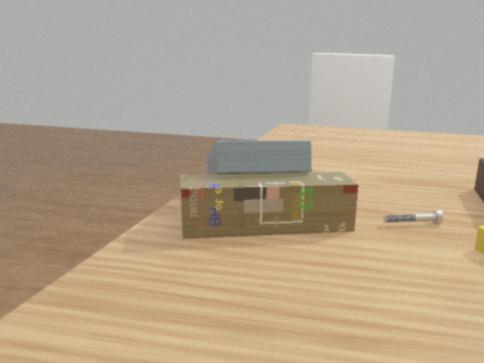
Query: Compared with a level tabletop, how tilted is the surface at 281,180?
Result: 1 deg.
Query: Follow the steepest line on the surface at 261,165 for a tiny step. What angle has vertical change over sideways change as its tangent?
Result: 74 deg.
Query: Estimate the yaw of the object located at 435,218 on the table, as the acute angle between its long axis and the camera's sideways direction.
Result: 7 deg.
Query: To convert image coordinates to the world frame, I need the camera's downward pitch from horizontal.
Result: 15 deg.
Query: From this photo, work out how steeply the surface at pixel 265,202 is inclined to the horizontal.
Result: 90 deg.
